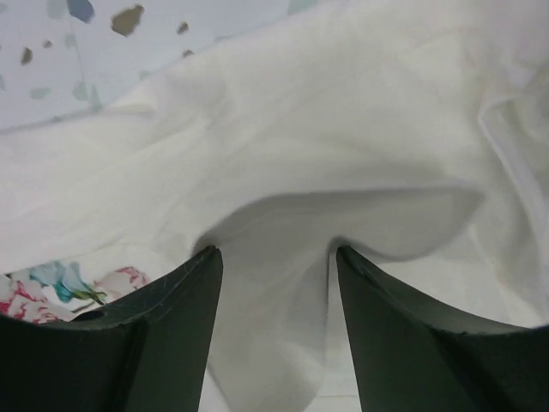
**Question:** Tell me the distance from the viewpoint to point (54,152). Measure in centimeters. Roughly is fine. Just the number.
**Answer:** 19

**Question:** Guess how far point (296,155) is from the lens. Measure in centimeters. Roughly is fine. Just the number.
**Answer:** 17

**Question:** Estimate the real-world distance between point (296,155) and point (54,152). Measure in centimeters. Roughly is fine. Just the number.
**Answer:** 14

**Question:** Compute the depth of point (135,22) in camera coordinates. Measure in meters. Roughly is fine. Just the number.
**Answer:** 0.17

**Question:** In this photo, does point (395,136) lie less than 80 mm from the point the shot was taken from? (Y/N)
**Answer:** N

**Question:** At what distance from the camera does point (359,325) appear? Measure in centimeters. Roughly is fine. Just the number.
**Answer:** 11

